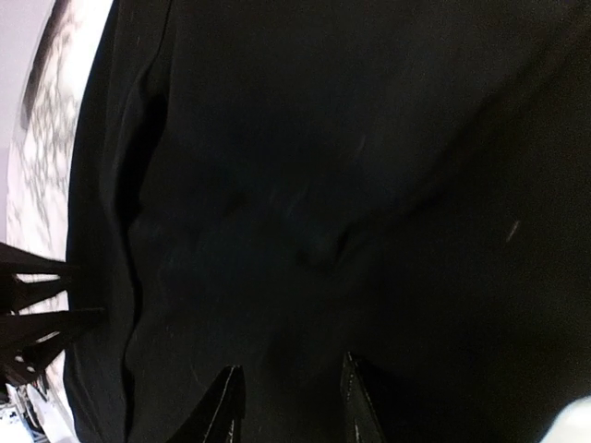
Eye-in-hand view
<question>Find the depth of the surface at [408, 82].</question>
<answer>around 9.2 cm</answer>
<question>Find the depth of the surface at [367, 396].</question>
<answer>around 7.3 cm</answer>
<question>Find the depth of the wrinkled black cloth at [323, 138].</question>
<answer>around 10.9 cm</answer>
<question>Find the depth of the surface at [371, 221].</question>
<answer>around 10.2 cm</answer>
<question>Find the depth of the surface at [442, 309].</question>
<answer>around 8.9 cm</answer>
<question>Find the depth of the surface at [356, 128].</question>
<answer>around 10.3 cm</answer>
